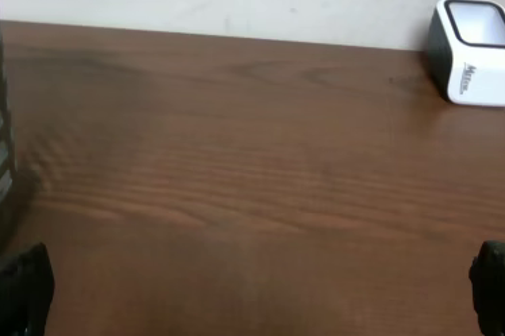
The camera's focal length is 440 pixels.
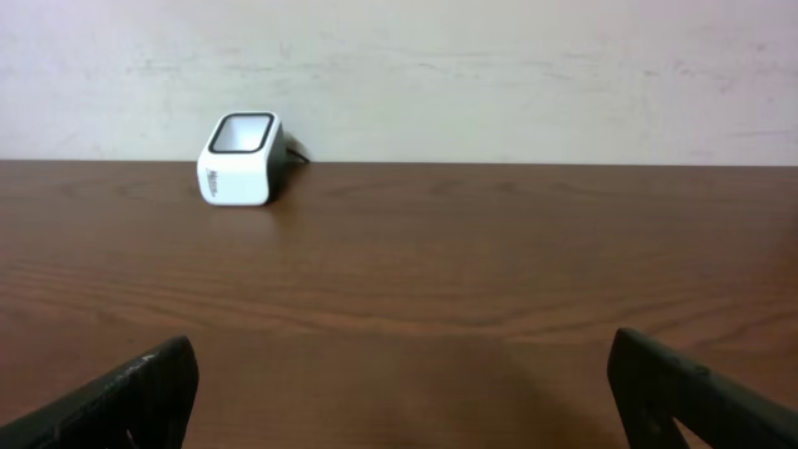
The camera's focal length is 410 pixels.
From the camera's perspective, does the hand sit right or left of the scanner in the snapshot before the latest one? left
